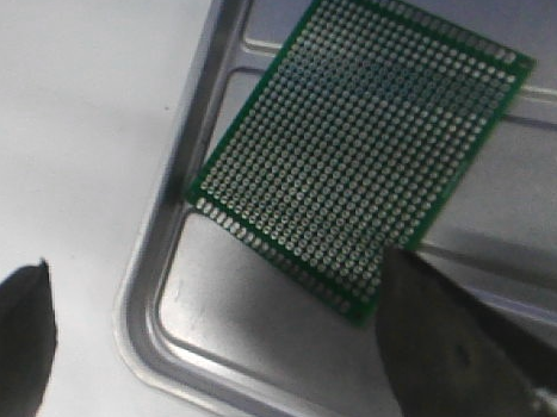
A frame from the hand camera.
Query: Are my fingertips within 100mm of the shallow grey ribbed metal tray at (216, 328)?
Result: yes
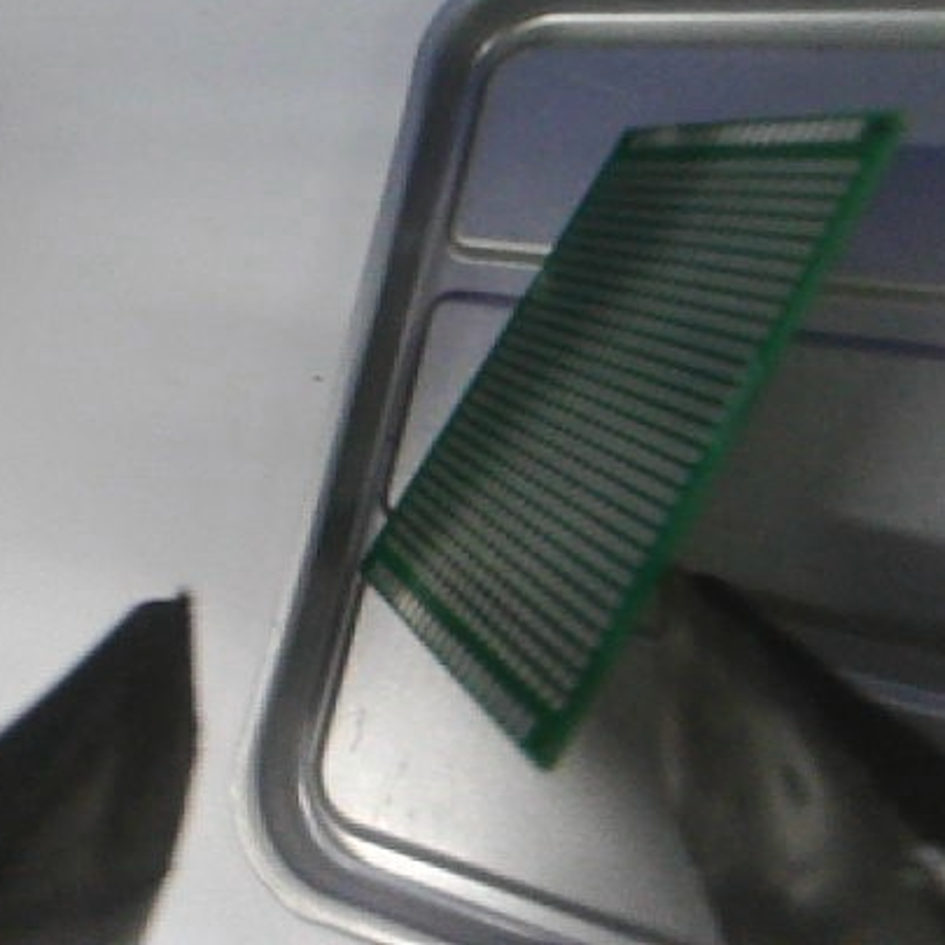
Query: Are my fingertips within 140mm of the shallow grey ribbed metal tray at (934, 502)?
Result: yes
